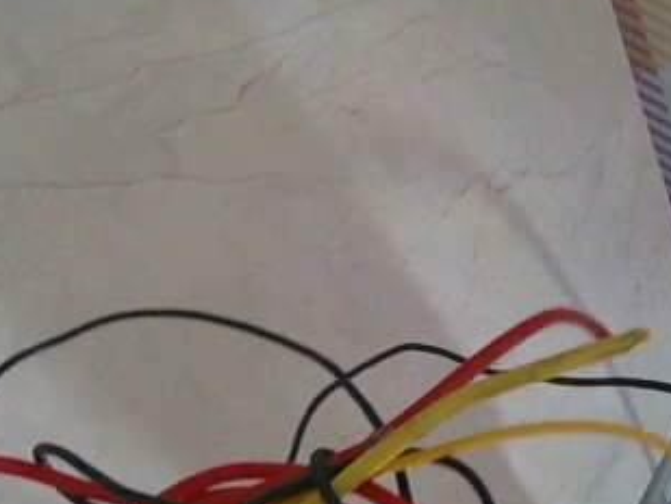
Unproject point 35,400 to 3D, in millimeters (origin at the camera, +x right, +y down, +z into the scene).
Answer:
(-65, 32, 185)

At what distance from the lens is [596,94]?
44.0 centimetres

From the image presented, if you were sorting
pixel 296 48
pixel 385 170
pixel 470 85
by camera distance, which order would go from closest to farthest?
1. pixel 296 48
2. pixel 385 170
3. pixel 470 85

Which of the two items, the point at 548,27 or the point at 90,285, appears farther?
the point at 548,27

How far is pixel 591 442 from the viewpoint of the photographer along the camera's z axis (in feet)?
1.24

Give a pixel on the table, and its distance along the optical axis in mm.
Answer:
(109,64), 213 mm

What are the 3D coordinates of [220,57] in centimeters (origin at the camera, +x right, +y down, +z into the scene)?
(-3.2, -5.5, 24.2)

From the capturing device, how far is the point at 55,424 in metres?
0.19

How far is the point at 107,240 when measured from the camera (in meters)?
0.20

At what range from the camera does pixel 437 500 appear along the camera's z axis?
0.28 m

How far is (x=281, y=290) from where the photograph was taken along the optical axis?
0.25 metres

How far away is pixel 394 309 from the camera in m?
0.28

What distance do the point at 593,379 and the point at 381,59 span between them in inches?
7.16

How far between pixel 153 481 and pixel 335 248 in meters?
0.09

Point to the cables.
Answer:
[320, 470]

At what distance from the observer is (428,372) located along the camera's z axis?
29.4cm

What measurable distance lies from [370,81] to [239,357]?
11.4 cm

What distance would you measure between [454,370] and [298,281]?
0.08 meters

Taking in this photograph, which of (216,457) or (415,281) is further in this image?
(415,281)
